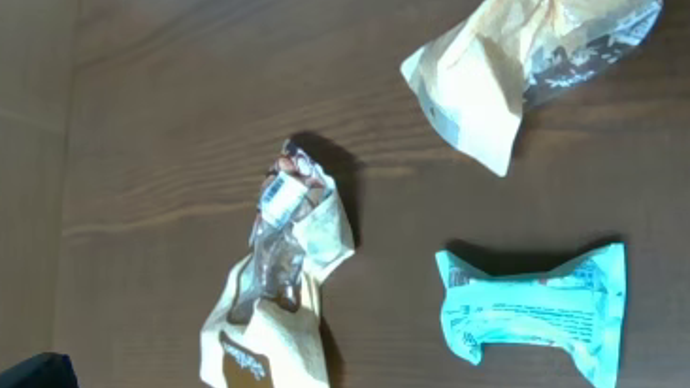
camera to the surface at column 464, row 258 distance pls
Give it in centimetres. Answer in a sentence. The distance between the lens and the surface at column 464, row 258 is 44.4 cm.
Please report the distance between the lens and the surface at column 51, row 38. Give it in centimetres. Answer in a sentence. From the lens, the surface at column 51, row 38 is about 74.5 cm away.
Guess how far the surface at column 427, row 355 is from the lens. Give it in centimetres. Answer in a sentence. The surface at column 427, row 355 has a depth from the camera of 44.5 cm.
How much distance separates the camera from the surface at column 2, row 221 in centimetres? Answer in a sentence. The z-distance from the camera to the surface at column 2, row 221 is 66.4 cm.
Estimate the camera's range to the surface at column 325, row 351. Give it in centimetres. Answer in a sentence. The surface at column 325, row 351 sits 49.1 cm from the camera.
